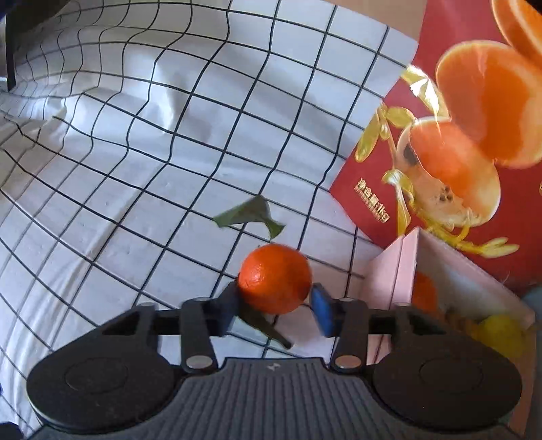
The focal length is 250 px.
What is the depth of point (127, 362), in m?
0.049
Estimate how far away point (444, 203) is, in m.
0.145
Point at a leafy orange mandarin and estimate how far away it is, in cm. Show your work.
Location: (274, 278)
Endpoints: (261, 312), (288, 246)
Size in pixels = sqrt((288 - 261)**2 + (312 - 246)**2) = 71 px
Real size ~ 4.3 cm
Depth = focal length * real size / size in pixels = 250 * 4.3 / 71 = 15.1 cm
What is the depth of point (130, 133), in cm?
19.7
